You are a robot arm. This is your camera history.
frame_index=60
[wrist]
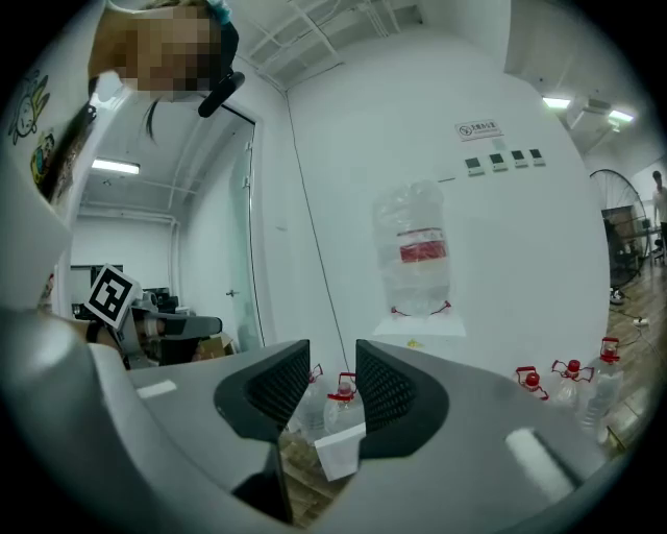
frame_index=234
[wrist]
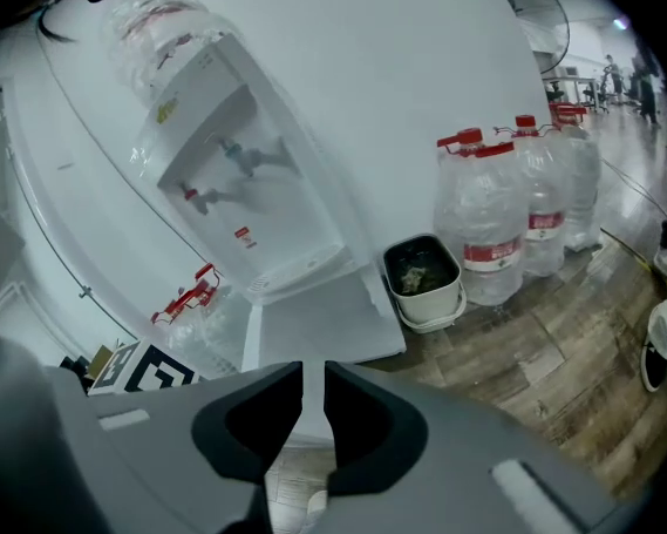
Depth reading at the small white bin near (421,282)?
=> 20.8 in
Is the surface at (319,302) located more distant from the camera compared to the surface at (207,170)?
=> yes
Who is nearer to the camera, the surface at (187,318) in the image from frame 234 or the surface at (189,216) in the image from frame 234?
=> the surface at (189,216) in the image from frame 234
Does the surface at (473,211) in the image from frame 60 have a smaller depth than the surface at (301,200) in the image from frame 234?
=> no
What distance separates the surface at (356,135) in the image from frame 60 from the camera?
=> 32.7 in
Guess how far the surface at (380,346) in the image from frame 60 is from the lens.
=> 3.6 in
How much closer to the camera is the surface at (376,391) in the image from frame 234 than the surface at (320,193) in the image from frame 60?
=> 35.0 in
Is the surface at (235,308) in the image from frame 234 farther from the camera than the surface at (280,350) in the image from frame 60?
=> yes
